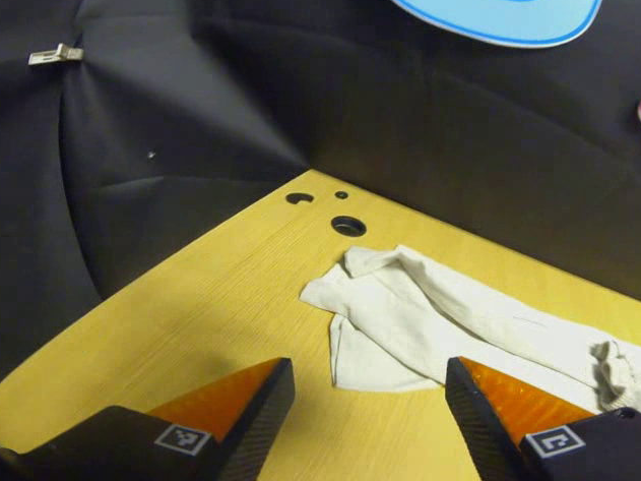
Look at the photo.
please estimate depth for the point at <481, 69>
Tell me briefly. Roughly 31.4 centimetres from the viewpoint.
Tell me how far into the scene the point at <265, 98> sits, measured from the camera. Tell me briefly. Depth: 49.4 centimetres.
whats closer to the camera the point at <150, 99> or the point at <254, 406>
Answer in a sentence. The point at <254, 406> is closer to the camera.
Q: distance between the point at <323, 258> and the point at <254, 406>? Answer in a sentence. The distance is about 32.4 centimetres.
